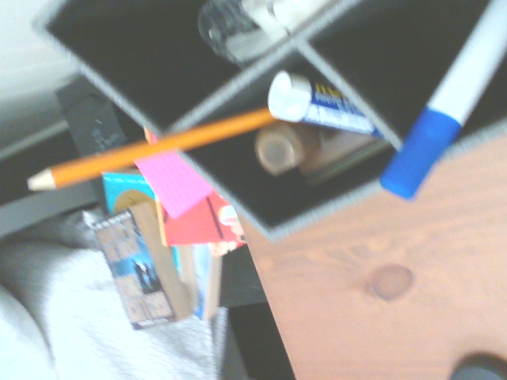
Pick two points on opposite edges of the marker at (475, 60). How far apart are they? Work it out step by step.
Physical span ≈ 1.3 cm
Opposite edges: (460, 51), (494, 72)
Span in pixels = √((494 - 460)² + (72 - 51)²) = 40 px
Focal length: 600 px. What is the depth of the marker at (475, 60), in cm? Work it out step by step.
Depth = focal length × physical span / span in pixels = 600 × 1.3 / 40 = 19.5 cm
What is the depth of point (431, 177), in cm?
30.0
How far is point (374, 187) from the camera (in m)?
0.233
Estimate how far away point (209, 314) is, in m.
0.826
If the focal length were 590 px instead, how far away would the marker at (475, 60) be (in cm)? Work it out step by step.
Depth = focal length × physical span / span in pixels = 590 × 1.3 / 40 = 19.2 cm
